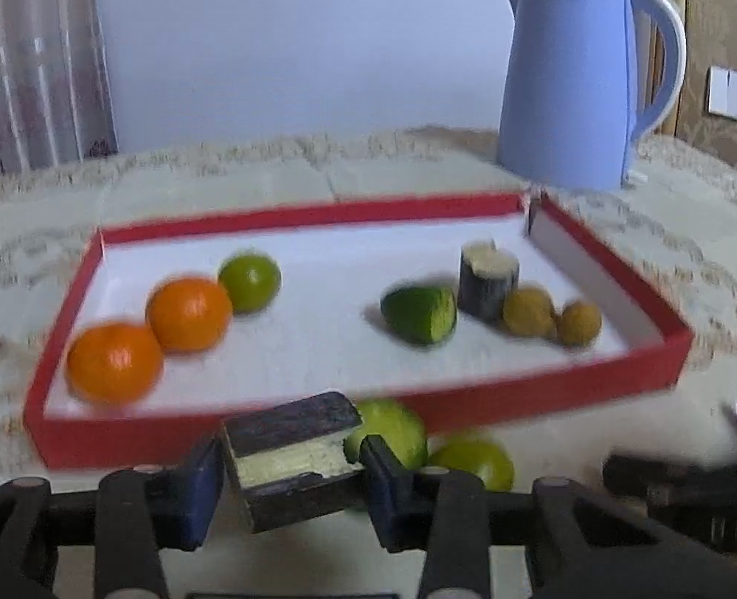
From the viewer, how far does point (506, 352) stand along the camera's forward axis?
0.949ft

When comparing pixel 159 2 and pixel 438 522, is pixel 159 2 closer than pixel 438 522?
No

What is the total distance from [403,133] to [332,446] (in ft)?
2.020

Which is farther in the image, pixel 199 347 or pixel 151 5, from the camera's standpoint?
pixel 151 5

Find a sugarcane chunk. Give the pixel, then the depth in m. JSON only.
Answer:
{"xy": [291, 461], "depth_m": 0.132}

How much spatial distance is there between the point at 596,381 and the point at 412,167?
38.3 cm

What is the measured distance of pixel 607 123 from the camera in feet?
1.691

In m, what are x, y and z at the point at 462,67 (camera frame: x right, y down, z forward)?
(0.213, -0.495, 1.103)

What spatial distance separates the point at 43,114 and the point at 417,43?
33.28 inches

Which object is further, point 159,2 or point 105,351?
point 159,2

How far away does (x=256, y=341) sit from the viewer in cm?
28.4

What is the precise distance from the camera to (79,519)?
0.083 m

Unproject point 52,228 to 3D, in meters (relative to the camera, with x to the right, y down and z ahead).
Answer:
(-0.270, -0.064, 0.417)

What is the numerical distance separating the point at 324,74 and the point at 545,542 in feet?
3.874

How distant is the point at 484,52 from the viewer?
1083mm

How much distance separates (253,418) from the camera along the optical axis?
0.466 feet

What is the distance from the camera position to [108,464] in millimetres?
198

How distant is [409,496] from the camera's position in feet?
0.341
